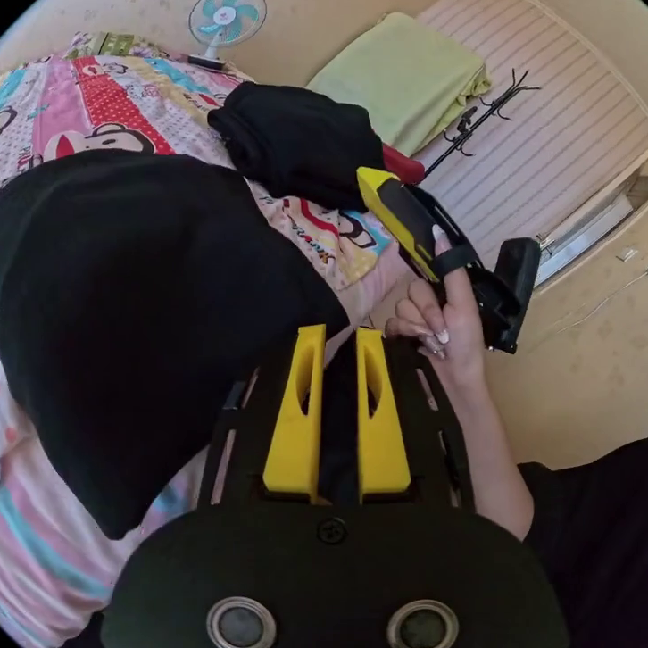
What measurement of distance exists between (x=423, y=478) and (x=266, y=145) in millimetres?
510

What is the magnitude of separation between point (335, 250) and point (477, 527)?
1.389ft

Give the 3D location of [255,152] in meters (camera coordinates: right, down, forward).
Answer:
(-0.124, -0.299, 0.376)

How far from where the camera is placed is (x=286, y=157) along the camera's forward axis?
1.309ft

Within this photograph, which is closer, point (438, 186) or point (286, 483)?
point (286, 483)

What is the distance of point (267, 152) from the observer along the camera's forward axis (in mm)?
387

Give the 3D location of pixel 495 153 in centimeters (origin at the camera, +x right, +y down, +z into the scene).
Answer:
(139.3, -146.0, 150.5)

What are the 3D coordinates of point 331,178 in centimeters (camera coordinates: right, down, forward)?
(1.1, -28.8, 45.2)

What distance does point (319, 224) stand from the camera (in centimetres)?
43.7

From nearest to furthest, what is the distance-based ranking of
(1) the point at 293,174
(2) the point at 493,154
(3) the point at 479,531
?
(3) the point at 479,531
(1) the point at 293,174
(2) the point at 493,154

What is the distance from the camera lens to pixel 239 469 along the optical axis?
0.208 ft

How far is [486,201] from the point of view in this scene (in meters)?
1.79

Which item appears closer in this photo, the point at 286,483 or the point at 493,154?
the point at 286,483

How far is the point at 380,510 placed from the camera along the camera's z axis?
0.05m

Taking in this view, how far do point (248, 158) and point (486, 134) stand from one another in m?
2.23

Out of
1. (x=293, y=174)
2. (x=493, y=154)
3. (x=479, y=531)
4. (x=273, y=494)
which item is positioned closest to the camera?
(x=479, y=531)

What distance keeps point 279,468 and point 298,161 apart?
0.49 metres

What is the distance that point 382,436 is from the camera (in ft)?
0.23

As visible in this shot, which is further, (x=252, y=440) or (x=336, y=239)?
(x=336, y=239)

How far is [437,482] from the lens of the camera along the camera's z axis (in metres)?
0.06

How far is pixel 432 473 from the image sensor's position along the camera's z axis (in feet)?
0.19

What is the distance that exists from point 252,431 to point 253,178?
450 mm

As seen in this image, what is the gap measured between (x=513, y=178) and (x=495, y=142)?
348mm
